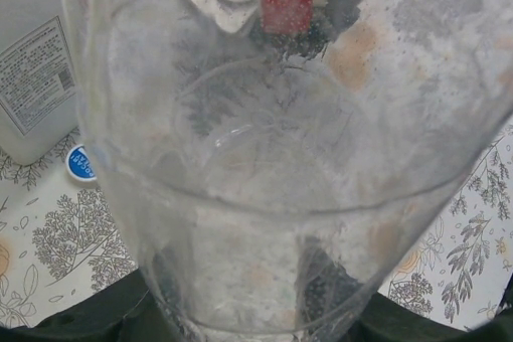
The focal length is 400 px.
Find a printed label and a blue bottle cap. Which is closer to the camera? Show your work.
Printed label: pixel (30, 78), depth ≈ 20.8 cm
Blue bottle cap: pixel (77, 164), depth ≈ 27.2 cm
Depths: 20.8 < 27.2
Answer: printed label
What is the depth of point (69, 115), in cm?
26.9
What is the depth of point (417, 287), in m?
0.331
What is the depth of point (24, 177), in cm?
27.5
